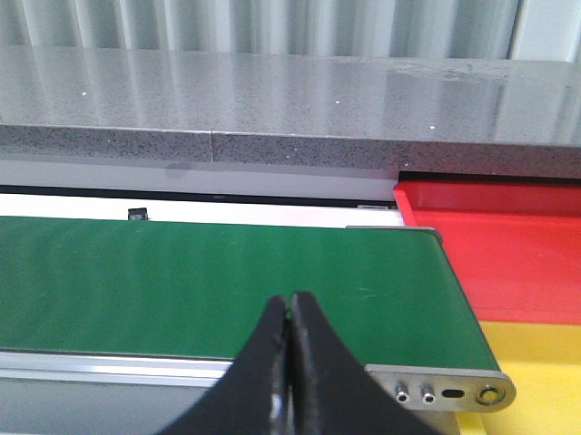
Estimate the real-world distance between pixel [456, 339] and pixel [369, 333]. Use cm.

about 5.1 centimeters

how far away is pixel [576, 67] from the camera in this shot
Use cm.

about 90.2 centimeters

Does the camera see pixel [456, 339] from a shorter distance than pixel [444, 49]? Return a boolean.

true

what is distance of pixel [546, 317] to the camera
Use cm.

about 33.4 centimeters

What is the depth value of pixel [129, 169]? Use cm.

about 56.9 centimeters

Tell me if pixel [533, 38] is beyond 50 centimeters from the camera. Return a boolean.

true

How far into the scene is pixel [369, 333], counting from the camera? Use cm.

about 26.7 centimeters

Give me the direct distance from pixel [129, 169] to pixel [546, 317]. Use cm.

about 47.5 centimeters

